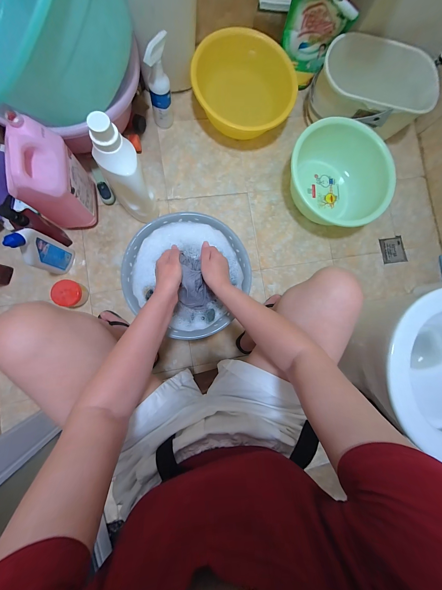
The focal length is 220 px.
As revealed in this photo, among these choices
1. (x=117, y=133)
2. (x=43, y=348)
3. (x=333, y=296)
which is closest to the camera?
(x=43, y=348)

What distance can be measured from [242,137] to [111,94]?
392 mm

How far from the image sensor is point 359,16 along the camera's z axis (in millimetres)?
589

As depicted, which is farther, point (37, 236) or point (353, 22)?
point (353, 22)

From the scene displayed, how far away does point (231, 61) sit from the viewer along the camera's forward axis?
0.63 m

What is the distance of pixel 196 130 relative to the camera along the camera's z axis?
719mm

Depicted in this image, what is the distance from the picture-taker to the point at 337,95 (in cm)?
63.3

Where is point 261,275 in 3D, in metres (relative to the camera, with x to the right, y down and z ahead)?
(0.139, -0.067, 0.750)

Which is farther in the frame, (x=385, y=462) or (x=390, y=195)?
(x=390, y=195)

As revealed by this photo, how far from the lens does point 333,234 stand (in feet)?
2.52

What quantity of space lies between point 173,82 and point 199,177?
0.27 metres

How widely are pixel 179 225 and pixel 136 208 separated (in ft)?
0.63

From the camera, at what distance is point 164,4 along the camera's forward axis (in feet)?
1.71

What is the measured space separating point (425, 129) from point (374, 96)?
0.23 metres

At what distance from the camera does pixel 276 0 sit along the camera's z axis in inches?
23.56

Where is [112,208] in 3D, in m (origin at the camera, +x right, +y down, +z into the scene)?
(-0.333, -0.268, 0.674)

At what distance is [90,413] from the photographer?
0.850 feet

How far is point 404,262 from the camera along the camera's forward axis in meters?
0.84

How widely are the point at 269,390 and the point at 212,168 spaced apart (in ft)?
2.27

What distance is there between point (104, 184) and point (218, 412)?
2.245 feet

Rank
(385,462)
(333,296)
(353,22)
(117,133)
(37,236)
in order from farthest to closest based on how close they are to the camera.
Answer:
1. (353,22)
2. (37,236)
3. (117,133)
4. (333,296)
5. (385,462)

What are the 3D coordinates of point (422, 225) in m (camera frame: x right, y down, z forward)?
(0.756, -0.262, 0.822)
